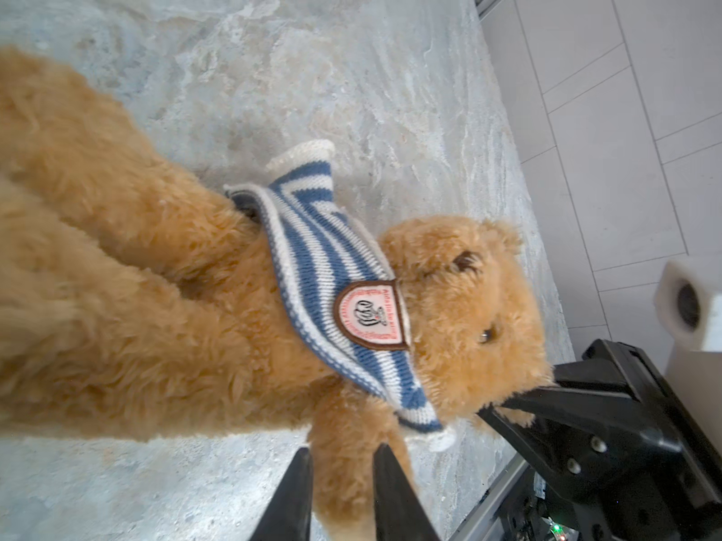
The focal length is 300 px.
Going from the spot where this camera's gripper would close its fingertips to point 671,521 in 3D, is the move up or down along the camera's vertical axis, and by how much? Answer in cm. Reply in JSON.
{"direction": "down", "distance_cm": 4.7}

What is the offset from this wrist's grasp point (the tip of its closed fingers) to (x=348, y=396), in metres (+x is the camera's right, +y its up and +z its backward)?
(0.001, 0.003, -0.043)

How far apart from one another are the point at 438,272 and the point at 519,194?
51.4cm

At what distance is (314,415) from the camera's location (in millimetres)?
140

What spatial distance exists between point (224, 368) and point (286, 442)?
121 mm

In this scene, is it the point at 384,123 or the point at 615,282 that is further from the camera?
the point at 615,282

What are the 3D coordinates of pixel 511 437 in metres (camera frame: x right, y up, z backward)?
(0.089, -0.094, -0.182)

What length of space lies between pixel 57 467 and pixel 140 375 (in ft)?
0.324

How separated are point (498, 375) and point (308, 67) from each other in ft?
1.019

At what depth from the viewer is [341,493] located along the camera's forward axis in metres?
0.108

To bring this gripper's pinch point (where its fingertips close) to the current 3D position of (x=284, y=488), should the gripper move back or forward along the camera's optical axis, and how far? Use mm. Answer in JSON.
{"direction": "back", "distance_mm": 21}

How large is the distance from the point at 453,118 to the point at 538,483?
1.589 ft

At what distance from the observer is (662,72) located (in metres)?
0.519

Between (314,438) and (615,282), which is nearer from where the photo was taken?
(314,438)

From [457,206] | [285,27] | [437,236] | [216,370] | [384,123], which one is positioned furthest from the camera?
[457,206]

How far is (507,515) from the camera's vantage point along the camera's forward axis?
0.342 m

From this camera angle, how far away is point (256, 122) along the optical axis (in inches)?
10.13

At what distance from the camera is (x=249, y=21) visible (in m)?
0.276

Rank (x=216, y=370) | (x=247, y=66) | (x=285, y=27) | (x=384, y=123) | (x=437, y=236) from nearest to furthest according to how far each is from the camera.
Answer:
(x=216, y=370), (x=437, y=236), (x=247, y=66), (x=285, y=27), (x=384, y=123)

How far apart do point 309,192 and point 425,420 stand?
13.2cm

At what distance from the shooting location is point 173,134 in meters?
0.212

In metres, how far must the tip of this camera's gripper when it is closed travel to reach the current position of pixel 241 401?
0.056

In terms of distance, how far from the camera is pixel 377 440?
12.1cm

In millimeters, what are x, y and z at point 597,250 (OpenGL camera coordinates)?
(442, 33, -603)

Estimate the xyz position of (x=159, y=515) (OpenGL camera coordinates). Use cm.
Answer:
(-11.6, -13.1, -15.8)

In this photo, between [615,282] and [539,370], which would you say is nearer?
[539,370]

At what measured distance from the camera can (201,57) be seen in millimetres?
239
